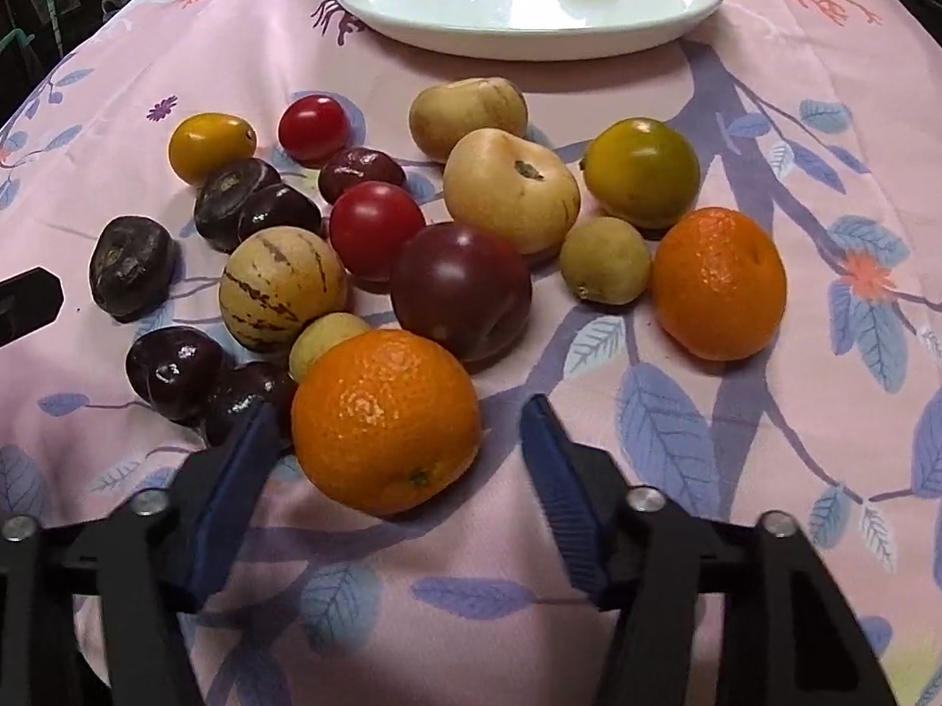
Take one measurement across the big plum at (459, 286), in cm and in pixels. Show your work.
Physical size ≈ 4.1 cm
Endpoints: (400, 251), (525, 327)
Size in pixels = √((525 − 400)² + (327 − 251)²) = 146 px
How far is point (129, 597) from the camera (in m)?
0.050
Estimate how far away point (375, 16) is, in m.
0.225
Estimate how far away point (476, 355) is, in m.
0.133
